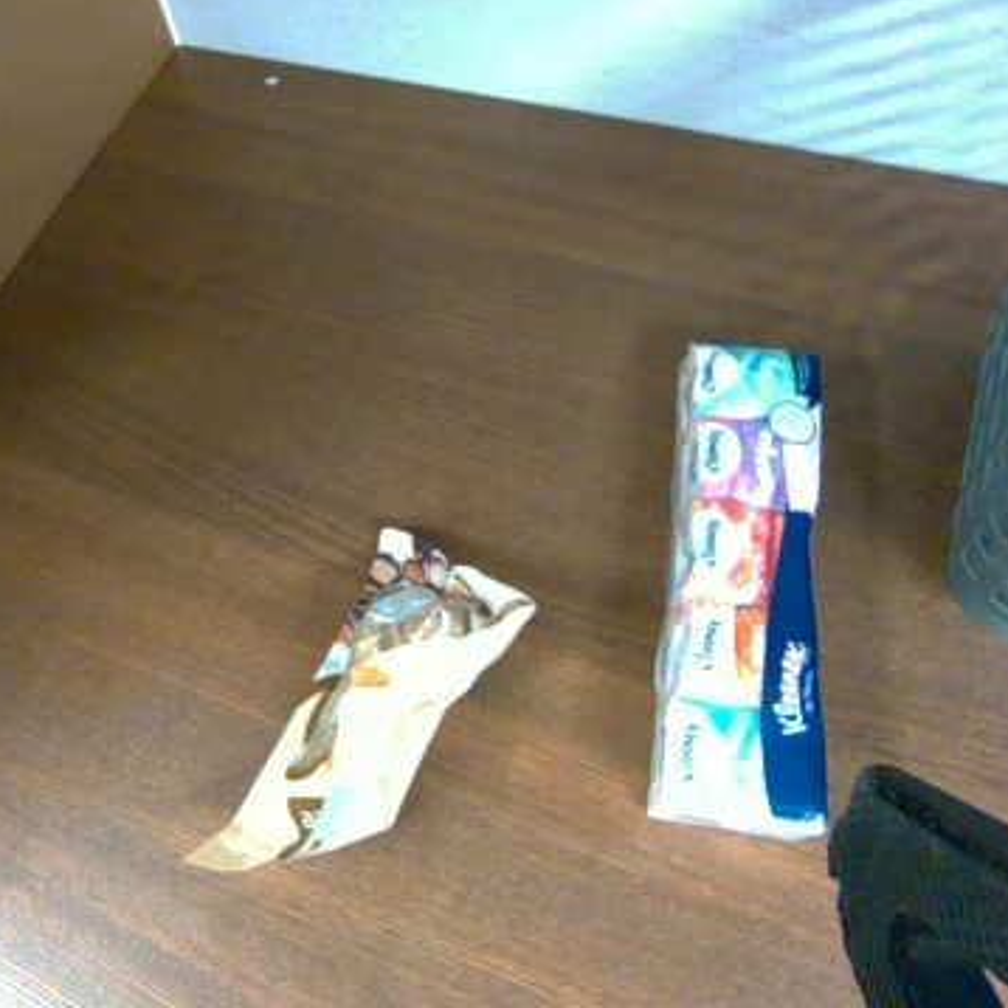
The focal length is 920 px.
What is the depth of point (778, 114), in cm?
65.3
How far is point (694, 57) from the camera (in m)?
0.643
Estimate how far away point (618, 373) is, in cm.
60.1
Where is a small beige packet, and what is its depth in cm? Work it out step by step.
Position in the image: (437, 623)
Opposite edges: (285, 858), (461, 565)
Size in the image = √((461 − 285)² + (858 − 565)²) = 342 px
True size ≈ 17.6 cm
Depth = focal length × true size ÷ size in the image = 920 × 17.6 ÷ 342 = 47.3 cm
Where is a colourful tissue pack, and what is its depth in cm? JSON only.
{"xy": [736, 739], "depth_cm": 43.1}
